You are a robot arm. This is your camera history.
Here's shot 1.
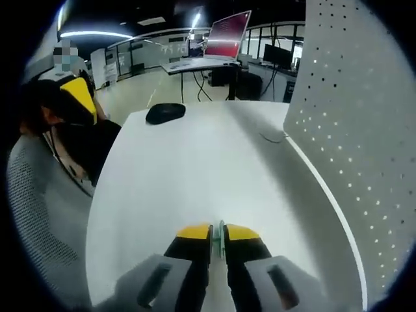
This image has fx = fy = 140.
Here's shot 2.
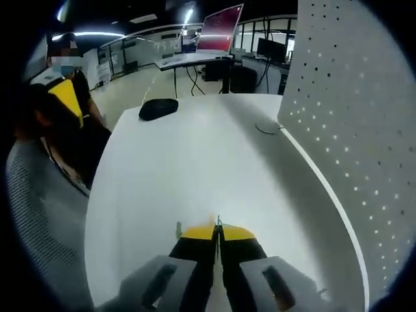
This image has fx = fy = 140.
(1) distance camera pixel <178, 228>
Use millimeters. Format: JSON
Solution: {"answer_mm": 135}
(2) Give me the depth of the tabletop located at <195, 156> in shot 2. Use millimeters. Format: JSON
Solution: {"answer_mm": 211}
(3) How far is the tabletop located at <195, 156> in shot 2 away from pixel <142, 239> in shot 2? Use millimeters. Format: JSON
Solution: {"answer_mm": 142}
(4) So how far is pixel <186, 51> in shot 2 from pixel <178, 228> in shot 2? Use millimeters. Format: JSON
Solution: {"answer_mm": 4957}
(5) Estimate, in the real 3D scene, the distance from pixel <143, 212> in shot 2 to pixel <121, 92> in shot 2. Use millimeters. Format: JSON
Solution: {"answer_mm": 4457}
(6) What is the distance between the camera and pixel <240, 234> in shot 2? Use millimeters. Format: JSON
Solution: {"answer_mm": 82}
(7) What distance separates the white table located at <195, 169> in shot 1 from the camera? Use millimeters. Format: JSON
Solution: {"answer_mm": 204}
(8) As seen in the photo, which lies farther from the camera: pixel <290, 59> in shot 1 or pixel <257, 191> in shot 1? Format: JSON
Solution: {"answer": "pixel <290, 59> in shot 1"}
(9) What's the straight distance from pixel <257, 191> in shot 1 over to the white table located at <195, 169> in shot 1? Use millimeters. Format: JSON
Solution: {"answer_mm": 96}
